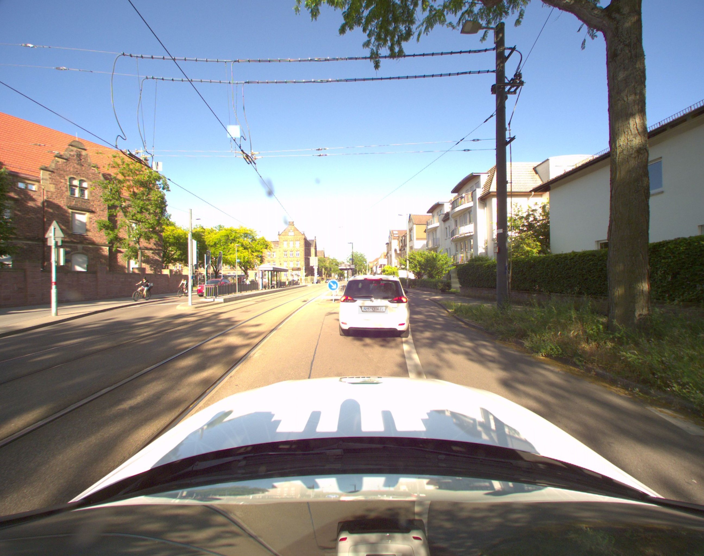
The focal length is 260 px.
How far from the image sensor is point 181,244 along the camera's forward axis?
54741 millimetres

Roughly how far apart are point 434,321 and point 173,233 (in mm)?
62079

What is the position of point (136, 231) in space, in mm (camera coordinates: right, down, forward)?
(-25232, -5090, 30124)

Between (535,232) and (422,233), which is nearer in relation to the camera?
(535,232)

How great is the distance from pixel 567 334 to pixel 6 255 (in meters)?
27.8

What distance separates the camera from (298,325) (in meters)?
8.80

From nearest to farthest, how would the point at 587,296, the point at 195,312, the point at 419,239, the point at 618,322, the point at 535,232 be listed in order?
the point at 618,322
the point at 587,296
the point at 195,312
the point at 535,232
the point at 419,239

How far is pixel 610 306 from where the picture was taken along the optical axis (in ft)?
15.6

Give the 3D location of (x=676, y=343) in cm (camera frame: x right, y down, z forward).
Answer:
(427, 88, 352)

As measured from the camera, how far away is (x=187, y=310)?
13778 mm

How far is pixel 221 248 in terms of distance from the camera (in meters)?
53.4

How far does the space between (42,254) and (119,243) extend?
6737 mm

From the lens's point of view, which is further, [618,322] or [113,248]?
[113,248]

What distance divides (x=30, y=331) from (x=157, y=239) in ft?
92.6

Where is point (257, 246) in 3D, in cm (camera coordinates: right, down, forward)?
(-2169, -632, 5732)

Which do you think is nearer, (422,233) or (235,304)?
(235,304)

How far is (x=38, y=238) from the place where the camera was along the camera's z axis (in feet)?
92.9

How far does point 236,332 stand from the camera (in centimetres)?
788

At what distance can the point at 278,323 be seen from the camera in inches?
366

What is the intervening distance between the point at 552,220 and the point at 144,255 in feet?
137

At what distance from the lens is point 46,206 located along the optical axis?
2843 centimetres

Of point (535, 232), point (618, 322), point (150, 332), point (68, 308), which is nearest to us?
point (618, 322)

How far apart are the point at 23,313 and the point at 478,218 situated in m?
30.5
